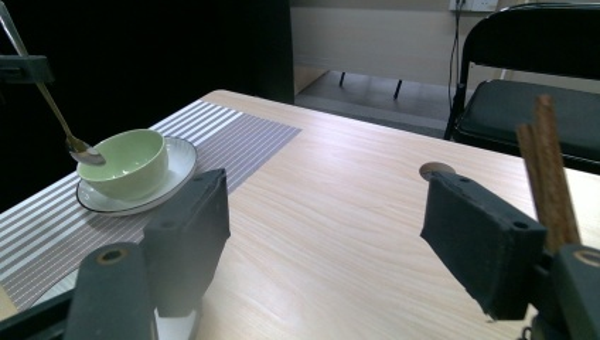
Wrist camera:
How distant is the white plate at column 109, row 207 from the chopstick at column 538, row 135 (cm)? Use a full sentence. Taking depth into account, the chopstick at column 538, row 135 and the white plate at column 109, row 207 are 47.9cm apart.
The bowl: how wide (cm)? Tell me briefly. The bowl measures 11.7cm across.
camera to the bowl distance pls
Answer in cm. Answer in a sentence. The distance between the camera and the bowl comes out to 40.2cm.
